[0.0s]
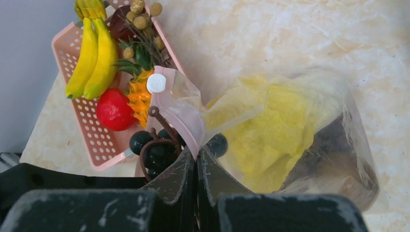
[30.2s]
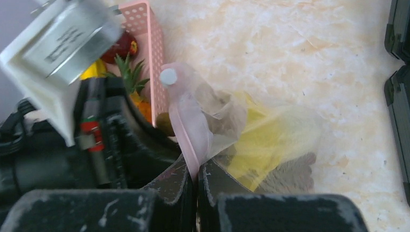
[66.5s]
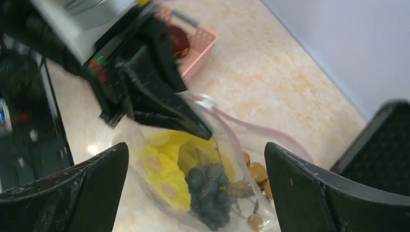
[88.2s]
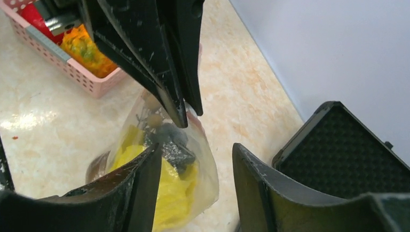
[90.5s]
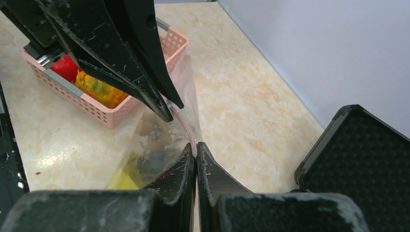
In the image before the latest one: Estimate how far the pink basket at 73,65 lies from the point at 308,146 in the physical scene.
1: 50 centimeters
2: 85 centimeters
1
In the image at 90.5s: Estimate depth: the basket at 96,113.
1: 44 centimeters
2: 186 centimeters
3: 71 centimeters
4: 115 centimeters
1
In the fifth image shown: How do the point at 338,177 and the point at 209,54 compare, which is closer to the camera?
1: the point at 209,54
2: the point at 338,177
2
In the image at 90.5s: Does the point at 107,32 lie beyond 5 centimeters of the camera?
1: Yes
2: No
1
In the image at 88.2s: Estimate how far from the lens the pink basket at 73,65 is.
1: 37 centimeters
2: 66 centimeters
1
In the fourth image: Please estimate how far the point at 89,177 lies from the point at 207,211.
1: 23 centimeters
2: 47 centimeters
1
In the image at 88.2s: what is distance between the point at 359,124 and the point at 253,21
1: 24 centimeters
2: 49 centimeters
2
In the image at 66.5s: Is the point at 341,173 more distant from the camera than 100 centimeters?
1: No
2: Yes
1
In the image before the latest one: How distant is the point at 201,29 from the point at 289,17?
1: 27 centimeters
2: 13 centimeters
1
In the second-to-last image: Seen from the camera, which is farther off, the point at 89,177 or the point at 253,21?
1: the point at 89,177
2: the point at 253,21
2
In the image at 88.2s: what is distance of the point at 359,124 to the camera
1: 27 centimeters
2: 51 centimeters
2
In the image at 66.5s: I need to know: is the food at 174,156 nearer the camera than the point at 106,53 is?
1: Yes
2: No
2
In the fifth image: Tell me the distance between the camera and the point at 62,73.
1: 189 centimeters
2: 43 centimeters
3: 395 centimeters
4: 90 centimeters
2
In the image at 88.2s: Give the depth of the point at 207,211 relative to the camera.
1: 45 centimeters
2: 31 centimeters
1
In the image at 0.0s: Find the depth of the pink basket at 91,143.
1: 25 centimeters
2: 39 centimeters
2
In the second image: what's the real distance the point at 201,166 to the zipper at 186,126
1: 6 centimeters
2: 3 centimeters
2
